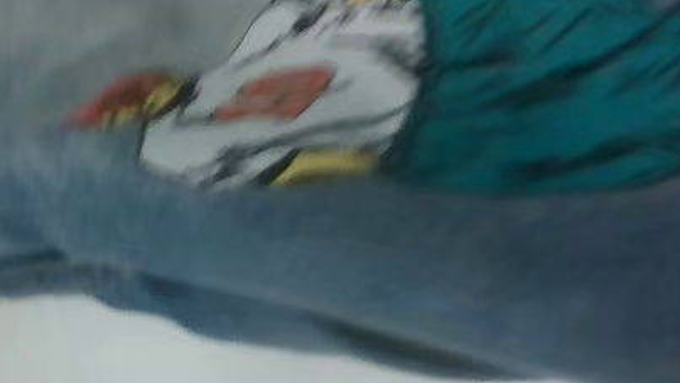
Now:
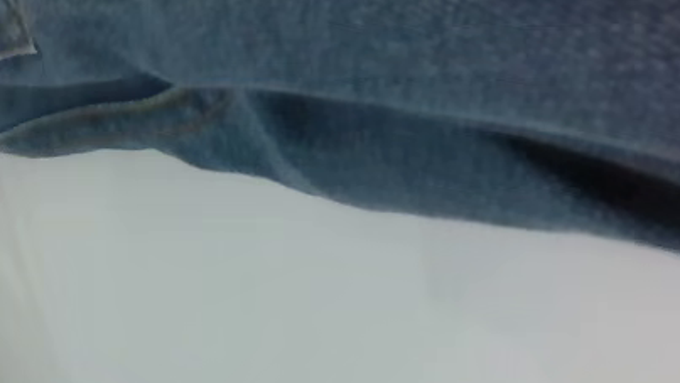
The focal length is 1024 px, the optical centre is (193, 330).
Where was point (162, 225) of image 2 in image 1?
[126, 330]
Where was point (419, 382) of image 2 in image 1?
out of view
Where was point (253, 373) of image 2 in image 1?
out of view
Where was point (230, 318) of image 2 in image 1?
out of view
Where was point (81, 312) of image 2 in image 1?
out of view
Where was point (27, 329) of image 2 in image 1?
out of view
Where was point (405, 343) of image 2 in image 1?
out of view
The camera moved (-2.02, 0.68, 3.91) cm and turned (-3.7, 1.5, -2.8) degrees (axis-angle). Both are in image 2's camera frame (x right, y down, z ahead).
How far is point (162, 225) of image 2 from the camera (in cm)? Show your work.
Same point in image 1: (126, 330)
Lens distortion: small
Without the rotation = (126, 330) rotated by (3.7, -1.5, 2.8) degrees = (101, 260)
Shift in x = 101 − 162 = -61 px
Pixels from centre = 101 − 193 = -92 px
Depth = (focal length × move right − pixels from centre × move ahead) / shift = (1024 × (-2.02) − (-92) × 3.91) / (-61) = (-2068.48 − (-359.72)) / (-61) = -1708.76 / (-61) = 28.0 cm
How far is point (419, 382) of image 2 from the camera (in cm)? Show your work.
Same point in image 1: out of view, so can't triangulate
Depth by eye ≈ 21.2 cm
